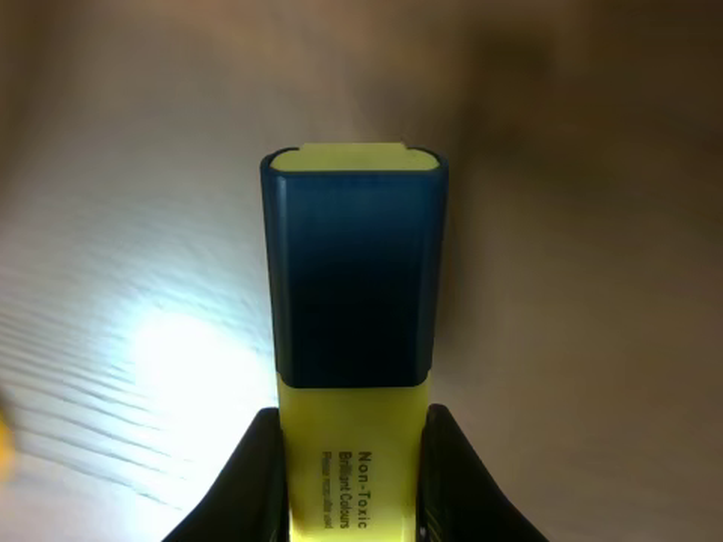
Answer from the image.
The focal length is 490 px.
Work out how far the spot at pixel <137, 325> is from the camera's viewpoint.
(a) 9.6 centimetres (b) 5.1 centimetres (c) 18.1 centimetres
(c) 18.1 centimetres
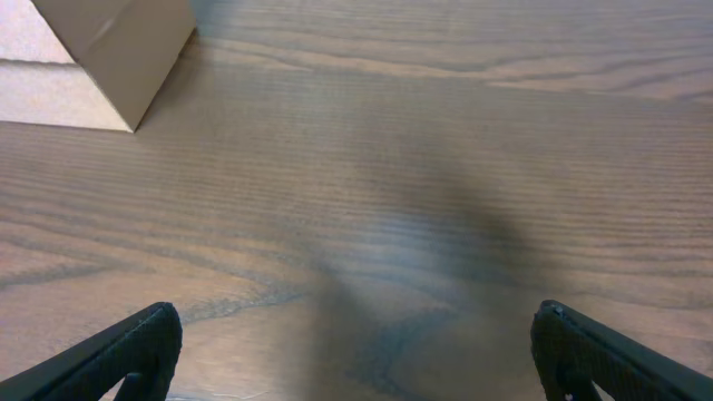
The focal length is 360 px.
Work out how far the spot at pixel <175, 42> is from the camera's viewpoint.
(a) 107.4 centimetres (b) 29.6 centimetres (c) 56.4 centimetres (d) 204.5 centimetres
(b) 29.6 centimetres
